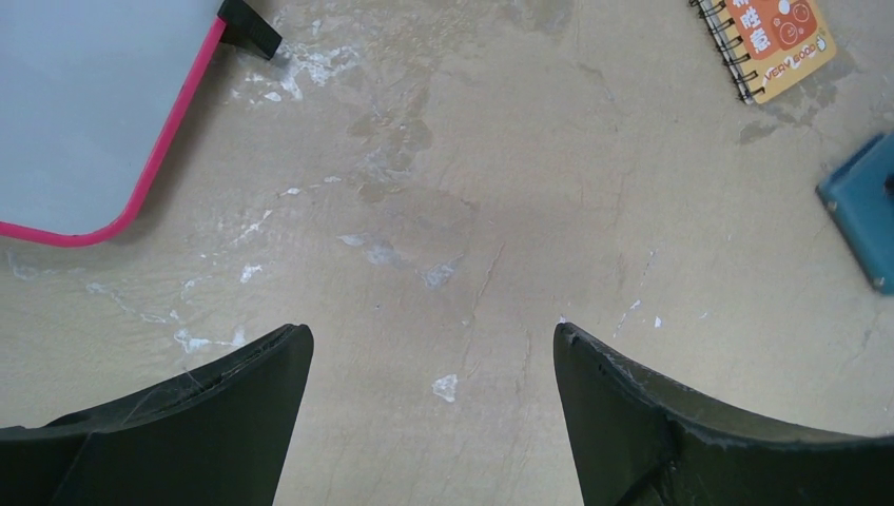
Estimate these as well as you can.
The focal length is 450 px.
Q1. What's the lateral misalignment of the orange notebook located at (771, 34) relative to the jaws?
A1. 22.2 centimeters right.

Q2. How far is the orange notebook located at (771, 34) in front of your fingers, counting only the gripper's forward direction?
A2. 23.3 centimeters.

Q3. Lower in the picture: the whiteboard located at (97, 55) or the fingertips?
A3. The fingertips.

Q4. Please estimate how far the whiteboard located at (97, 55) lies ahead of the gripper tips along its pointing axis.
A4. 10.7 centimeters.

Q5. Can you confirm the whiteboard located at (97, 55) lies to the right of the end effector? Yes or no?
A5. No.

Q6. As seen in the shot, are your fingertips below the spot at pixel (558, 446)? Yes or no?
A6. No.

